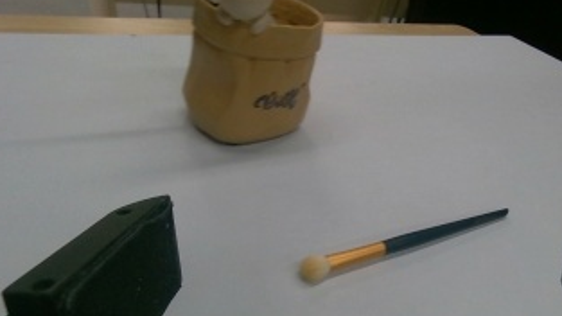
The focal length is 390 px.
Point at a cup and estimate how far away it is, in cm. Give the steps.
Position in the image: (250, 70)
Endpoints: (190, 59), (311, 74)
Size in the image = √((311 - 190)² + (74 - 59)²) = 122 px
Real size ≈ 7.5 cm
Depth = focal length × real size / size in the image = 390 × 7.5 / 122 = 24.0 cm
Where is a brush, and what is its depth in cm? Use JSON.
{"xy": [399, 243], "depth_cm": 21.0}
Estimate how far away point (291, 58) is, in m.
0.23
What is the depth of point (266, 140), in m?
0.27
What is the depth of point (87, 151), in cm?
21.9
